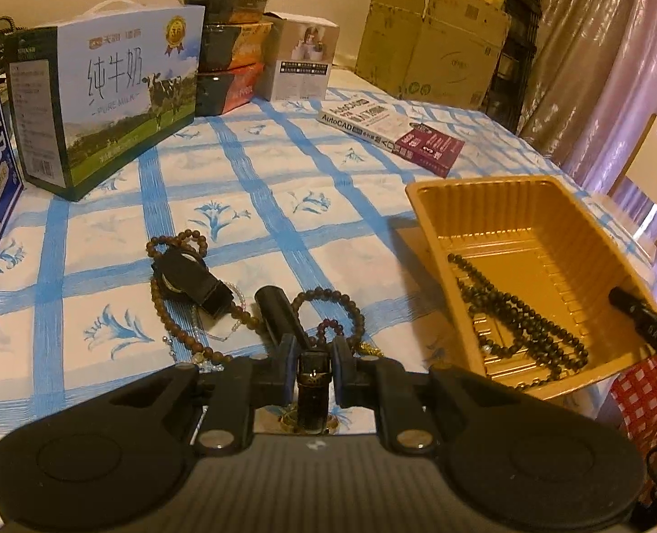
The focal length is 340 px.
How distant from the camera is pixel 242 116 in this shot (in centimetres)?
54.0

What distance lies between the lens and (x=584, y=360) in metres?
0.237

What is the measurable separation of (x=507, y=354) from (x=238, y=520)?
0.937ft

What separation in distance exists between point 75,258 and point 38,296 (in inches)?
2.11

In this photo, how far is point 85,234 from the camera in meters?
0.273

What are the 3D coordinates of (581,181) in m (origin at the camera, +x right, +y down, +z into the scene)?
(1.356, -0.439, 1.391)

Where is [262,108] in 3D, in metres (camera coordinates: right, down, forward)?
(-0.125, -0.303, 0.588)

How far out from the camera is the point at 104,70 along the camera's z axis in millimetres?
257

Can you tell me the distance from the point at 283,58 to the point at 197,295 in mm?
549

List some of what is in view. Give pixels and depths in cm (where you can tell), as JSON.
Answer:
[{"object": "counter", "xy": [111, 253], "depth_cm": 26.7}, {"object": "watch", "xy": [312, 389], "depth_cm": 12.3}, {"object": "dark bead necklace", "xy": [520, 316]}, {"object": "yellow tray", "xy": [429, 199], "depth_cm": 37.0}]

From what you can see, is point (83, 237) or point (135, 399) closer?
point (135, 399)

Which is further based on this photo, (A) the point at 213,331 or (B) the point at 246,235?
(B) the point at 246,235

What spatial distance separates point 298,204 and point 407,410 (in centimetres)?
33.1

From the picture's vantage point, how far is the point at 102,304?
229 millimetres

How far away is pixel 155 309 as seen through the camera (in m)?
0.241

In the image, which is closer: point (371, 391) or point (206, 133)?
point (371, 391)

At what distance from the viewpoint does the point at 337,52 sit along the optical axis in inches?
45.70

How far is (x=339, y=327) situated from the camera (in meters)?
0.269
